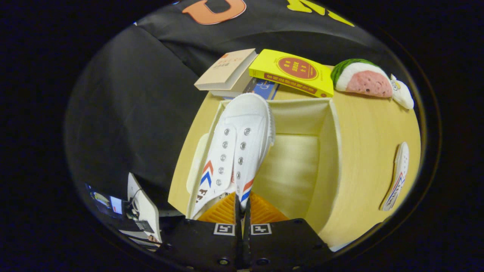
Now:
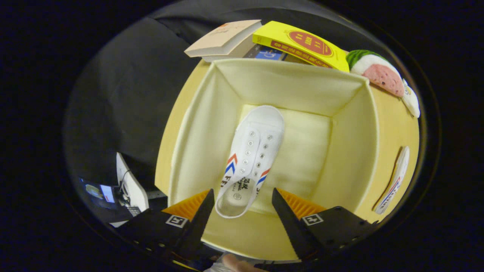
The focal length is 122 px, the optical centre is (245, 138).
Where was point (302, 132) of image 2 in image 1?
[294, 152]
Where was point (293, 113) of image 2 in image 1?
[286, 137]
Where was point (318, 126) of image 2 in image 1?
[307, 146]
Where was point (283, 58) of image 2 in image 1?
[276, 87]
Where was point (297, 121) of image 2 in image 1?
[289, 143]
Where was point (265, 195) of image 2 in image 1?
hidden
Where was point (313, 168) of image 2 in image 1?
[306, 182]
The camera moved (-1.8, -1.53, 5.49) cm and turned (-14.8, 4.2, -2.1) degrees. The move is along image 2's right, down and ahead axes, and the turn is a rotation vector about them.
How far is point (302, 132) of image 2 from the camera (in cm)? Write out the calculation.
In image 1: (294, 152)
Lens distortion: too large to triangulate
Depth ~ 22.4 cm
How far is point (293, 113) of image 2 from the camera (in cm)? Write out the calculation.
In image 1: (286, 137)
Lens distortion: too large to triangulate
Depth ~ 23.7 cm
